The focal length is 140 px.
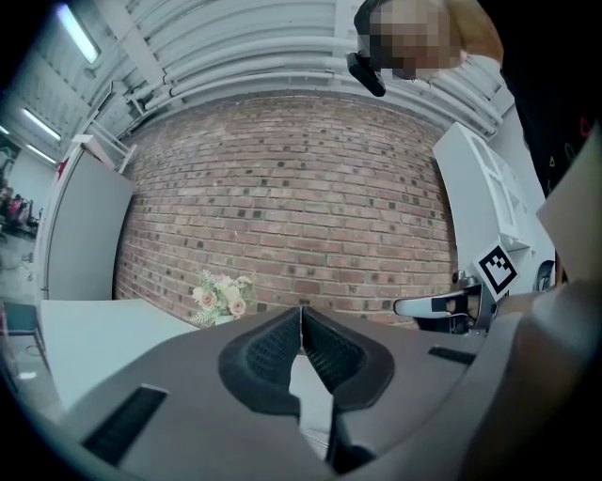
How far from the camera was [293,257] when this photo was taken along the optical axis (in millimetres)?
613

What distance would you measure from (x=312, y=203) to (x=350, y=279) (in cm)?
39.1

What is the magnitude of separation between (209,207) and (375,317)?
0.994 m

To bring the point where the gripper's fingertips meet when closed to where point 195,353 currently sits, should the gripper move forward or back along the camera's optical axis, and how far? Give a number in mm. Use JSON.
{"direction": "back", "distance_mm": 67}

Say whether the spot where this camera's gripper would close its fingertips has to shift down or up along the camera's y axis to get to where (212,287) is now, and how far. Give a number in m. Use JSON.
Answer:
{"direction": "down", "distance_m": 0.071}

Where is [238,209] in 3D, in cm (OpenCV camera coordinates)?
(-31.4, -14.8, 67.5)

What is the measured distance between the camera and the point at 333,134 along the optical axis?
0.773m

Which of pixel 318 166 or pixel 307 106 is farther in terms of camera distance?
pixel 307 106

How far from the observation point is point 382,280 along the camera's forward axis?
578 mm

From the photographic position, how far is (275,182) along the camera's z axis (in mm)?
700

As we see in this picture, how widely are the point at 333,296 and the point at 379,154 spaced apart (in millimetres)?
852

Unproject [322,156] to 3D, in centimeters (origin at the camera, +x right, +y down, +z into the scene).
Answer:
(12.1, -46.2, 73.1)

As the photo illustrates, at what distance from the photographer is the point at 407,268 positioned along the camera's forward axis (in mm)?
584

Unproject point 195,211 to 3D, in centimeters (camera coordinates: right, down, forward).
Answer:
(-59.4, -14.9, 68.5)

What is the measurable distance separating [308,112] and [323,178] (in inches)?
25.19

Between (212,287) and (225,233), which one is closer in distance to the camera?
(212,287)

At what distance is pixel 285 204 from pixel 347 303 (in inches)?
21.14

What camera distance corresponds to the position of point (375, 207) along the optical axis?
25.75 inches

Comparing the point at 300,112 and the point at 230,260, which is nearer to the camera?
the point at 230,260

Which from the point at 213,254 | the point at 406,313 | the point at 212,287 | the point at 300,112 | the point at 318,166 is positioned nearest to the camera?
the point at 406,313

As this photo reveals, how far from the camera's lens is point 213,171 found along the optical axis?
74.0 cm

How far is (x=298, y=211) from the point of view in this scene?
0.660 metres

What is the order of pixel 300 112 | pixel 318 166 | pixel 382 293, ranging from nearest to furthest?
pixel 382 293
pixel 318 166
pixel 300 112

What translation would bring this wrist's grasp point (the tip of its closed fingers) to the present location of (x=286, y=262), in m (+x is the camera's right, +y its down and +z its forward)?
(-0.070, 0.054, 0.501)

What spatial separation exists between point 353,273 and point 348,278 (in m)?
0.030

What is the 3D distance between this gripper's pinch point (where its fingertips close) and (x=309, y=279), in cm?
49.9

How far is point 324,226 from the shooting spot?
25.17 inches
